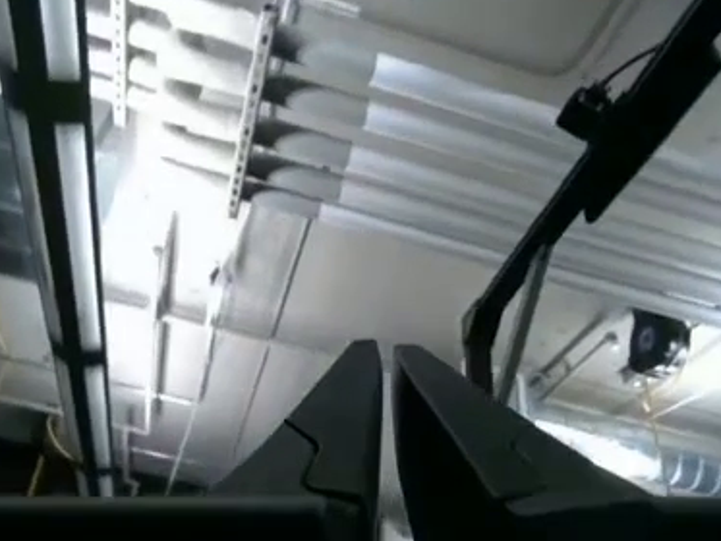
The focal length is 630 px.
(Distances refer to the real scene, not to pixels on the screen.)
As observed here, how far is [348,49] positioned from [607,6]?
0.835m

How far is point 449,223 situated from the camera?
6.878ft

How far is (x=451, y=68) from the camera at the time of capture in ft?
6.897

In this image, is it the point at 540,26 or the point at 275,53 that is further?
the point at 540,26

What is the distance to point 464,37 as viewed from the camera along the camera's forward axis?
2.011m

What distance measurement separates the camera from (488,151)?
6.008ft

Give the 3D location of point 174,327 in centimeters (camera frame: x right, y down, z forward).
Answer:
(-106.6, 32.6, 355.4)

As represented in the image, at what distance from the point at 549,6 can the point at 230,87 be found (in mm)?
1002

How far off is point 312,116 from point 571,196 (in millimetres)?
1121

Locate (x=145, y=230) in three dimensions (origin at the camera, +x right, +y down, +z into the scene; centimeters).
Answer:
(-102.1, -18.8, 293.1)

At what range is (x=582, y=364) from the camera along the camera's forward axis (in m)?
3.377

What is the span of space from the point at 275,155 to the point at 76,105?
66.3cm

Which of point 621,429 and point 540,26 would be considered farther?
point 621,429

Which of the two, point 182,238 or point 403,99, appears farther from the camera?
point 182,238

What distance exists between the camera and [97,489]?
3390mm

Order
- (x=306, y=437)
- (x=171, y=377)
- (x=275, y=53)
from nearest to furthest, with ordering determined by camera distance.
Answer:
(x=306, y=437)
(x=275, y=53)
(x=171, y=377)

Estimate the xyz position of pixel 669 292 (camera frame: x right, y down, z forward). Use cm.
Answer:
(108.5, 7.8, 223.9)

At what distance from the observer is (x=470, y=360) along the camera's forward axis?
104.8 cm

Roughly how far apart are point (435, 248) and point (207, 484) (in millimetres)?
3769

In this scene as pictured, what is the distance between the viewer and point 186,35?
6.095 feet

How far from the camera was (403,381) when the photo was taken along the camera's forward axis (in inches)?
3.65

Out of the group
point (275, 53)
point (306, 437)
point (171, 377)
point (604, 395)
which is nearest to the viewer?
point (306, 437)

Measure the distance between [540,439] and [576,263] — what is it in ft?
7.272
